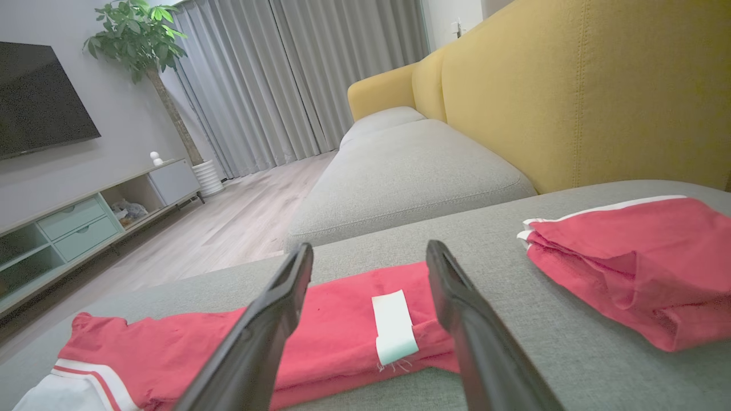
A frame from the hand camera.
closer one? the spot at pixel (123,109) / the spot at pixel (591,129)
The spot at pixel (591,129)

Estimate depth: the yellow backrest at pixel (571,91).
0.45 m

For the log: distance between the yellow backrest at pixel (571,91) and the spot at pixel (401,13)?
3.29 m

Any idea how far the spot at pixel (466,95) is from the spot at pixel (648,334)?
1.02 m

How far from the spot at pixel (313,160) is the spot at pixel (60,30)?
2.38 m

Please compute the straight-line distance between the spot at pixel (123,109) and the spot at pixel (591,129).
3.54 m

